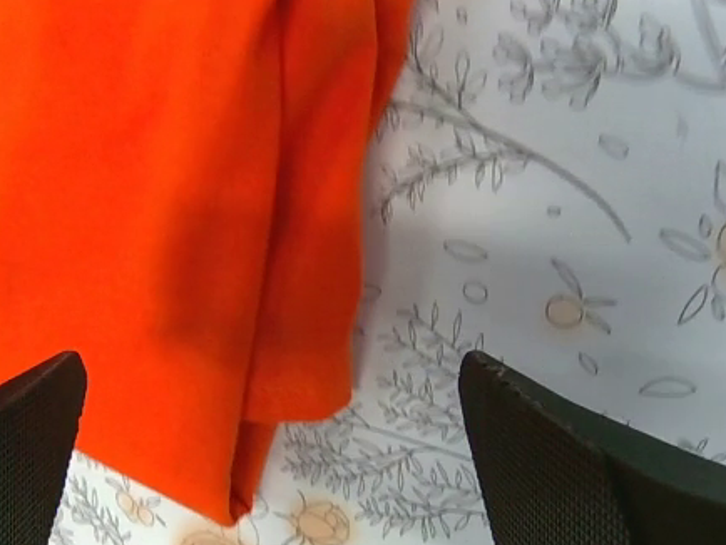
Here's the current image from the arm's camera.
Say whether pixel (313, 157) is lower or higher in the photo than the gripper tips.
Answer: Higher.
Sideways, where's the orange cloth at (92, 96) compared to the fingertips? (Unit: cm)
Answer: Left by 4.9 centimeters.
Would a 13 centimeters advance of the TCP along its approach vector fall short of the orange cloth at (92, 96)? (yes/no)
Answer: No.
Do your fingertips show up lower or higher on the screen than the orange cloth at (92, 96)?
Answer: Lower.
